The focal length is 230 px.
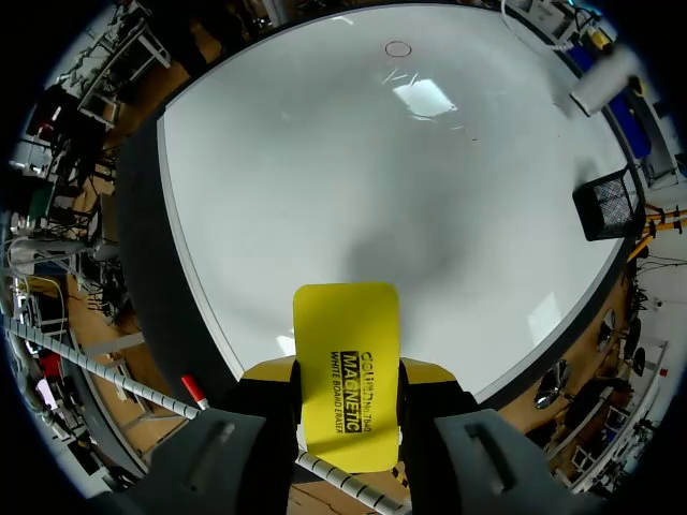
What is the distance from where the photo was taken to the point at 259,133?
0.670ft

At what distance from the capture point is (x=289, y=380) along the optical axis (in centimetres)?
7.6

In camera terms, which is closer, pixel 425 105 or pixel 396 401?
pixel 396 401

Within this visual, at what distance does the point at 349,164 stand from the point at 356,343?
164 mm

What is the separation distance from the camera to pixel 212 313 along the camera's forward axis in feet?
0.668

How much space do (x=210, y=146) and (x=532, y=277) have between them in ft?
1.299

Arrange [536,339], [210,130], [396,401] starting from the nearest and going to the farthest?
1. [396,401]
2. [536,339]
3. [210,130]

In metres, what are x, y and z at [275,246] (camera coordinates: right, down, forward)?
(-0.068, -0.015, 0.200)

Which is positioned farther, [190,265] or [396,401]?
[190,265]

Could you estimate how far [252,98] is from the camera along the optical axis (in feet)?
0.678

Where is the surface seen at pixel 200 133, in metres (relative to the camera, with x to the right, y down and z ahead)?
(-0.193, -0.167, 0.210)

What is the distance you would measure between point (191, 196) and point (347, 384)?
253 millimetres

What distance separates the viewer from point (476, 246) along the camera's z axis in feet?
0.621

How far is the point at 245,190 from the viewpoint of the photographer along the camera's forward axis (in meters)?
0.204

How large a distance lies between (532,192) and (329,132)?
0.769ft

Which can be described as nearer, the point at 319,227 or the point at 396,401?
the point at 396,401

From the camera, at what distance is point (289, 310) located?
0.199 meters

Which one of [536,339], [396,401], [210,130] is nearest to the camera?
[396,401]

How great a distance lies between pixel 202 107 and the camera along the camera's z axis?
21.2 centimetres

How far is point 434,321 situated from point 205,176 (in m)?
0.286

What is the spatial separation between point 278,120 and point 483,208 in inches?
9.15

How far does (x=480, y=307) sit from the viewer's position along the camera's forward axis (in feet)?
0.618

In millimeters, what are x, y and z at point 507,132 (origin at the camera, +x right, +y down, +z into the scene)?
(188, -155, 187)
